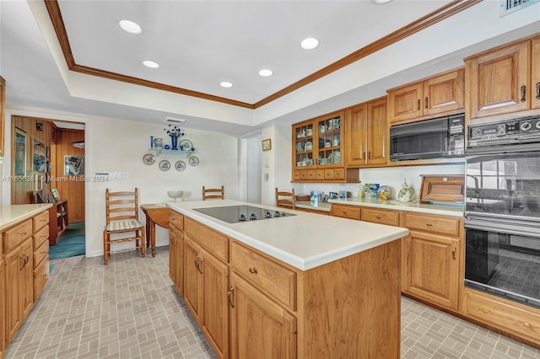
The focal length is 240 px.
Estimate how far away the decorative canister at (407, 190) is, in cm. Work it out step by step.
Endpoints: (406, 179), (406, 202)
Real span ≈ 25.5 cm
Apparent span = 202 - 179 = 23 px
Distance = focal length · real span / apparent span = 240 · 25.5 / 23 = 266.1 cm
